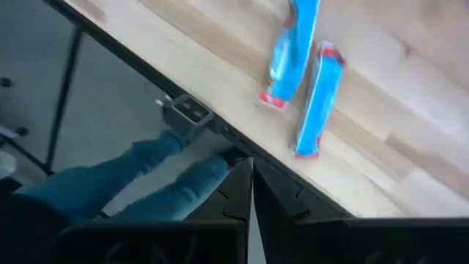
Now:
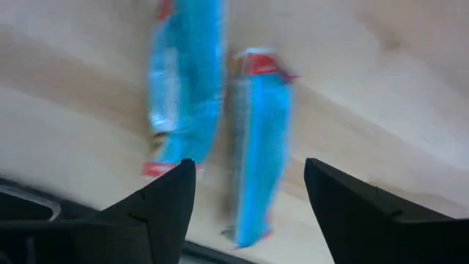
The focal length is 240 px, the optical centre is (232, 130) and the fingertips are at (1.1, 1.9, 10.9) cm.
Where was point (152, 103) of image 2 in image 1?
[272, 64]
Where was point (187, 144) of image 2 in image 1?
[284, 87]
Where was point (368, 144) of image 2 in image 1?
[390, 111]
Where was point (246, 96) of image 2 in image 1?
[318, 65]
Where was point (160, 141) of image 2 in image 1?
[271, 84]
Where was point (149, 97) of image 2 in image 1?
[271, 62]
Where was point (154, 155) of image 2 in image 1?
[267, 91]
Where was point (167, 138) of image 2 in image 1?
[275, 83]
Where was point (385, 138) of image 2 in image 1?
[401, 109]
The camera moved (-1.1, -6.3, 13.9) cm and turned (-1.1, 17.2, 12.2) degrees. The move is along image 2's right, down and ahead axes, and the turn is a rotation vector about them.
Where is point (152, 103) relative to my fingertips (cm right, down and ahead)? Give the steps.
In image 1: (272, 64)
Lens distortion: small
Without the rotation = (272, 64) rotated by (1.1, -17.2, -12.2) degrees = (184, 59)
Parallax in y = 59 − 103 = -44 px
Pixels from centre = 59 − 130 = -71 px
Depth = (focal length × move down − pixels from centre × move ahead) ÷ parallax = (240 × (-6.3) − (-71) × 13.9) ÷ (-44) = (-1512 − (-986.9)) ÷ (-44) = -525.1 ÷ (-44) = 11.9 cm
Right of the camera = (x − centre x) × depth ÷ focal length = (152 − 232) × 11.9 ÷ 240 = -4.0 cm
Down from the camera = (y − centre y) × depth ÷ focal length = (103 − 130) × 11.9 ÷ 240 = -1.3 cm
From the fingertips = (right, down, depth) − fingertips = (-4.0, -1.3, 11.9) − (1.1, 1.9, 10.9) = (-5.1, -3.2, 1.0) cm
Between the fingers? no
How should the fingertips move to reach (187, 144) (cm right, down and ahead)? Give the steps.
In image 1: (284, 87)
Lens distortion: small
Without the rotation = (284, 87) rotated by (1.1, -17.2, -12.2) degrees = (201, 81)
Parallax in y = 81 − 144 = -63 px
Pixels from centre = 81 − 130 = -49 px
Depth = (focal length × move down − pixels from centre × move ahead) ÷ parallax = (240 × (-6.3) − (-49) × 13.9) ÷ (-63) = (-1512 − (-681.1)) ÷ (-63) = -830.9 ÷ (-63) = 13.2 cm
Right of the camera = (x − centre x) × depth ÷ focal length = (187 − 232) × 13.2 ÷ 240 = -2.5 cm
Down from the camera = (y − centre y) × depth ÷ focal length = (144 − 130) × 13.2 ÷ 240 = 0.8 cm
From the fingertips = (right, down, depth) − fingertips = (-2.5, 0.8, 13.2) − (1.1, 1.9, 10.9) = (-3.6, -1.1, 2.3) cm
Between the fingers? no
